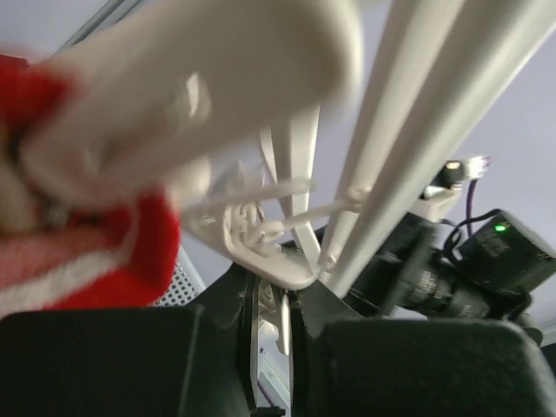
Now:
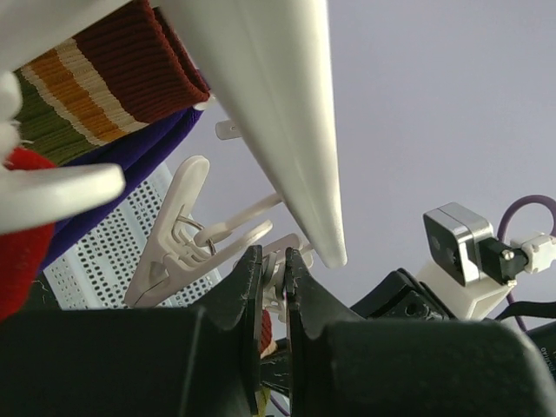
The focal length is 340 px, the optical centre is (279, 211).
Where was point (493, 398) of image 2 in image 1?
on the gripper
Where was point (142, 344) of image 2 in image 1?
on the gripper
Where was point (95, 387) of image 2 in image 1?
on the gripper
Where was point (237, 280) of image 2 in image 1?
on the gripper
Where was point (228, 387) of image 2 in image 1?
on the gripper
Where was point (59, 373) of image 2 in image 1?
on the gripper
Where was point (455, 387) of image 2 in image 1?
on the gripper
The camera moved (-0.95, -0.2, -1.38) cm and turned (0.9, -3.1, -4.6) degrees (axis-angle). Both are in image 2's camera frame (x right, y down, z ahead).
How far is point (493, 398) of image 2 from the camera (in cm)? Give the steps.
In image 1: it moves with the camera, so can't triangulate
Estimated depth ≈ 3.0 cm
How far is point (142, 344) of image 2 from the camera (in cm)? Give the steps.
In image 1: it moves with the camera, so can't triangulate
Estimated depth ≈ 3.3 cm
